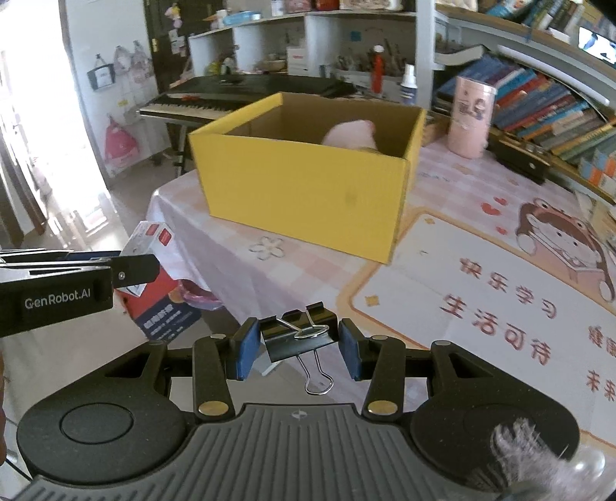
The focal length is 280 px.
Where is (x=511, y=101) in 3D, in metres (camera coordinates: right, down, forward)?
(0.519, -0.374, 0.475)

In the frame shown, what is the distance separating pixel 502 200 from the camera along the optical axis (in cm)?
37.4

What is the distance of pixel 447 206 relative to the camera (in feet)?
1.188

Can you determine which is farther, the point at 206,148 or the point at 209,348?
the point at 206,148

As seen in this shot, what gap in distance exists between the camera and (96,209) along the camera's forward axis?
192.1cm

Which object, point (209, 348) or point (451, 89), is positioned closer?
point (209, 348)

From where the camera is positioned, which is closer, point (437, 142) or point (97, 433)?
point (97, 433)

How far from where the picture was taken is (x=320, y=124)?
0.428 metres

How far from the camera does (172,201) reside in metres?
0.410

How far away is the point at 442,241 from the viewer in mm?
311

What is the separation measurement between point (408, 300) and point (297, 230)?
139 mm

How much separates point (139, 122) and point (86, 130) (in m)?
0.505

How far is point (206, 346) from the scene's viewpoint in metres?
0.088

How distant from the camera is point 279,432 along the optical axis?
1.95 inches

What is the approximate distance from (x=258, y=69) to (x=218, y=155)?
1.012m

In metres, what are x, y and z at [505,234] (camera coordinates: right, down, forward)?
(0.283, -0.030, 0.315)

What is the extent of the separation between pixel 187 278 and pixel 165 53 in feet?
7.053
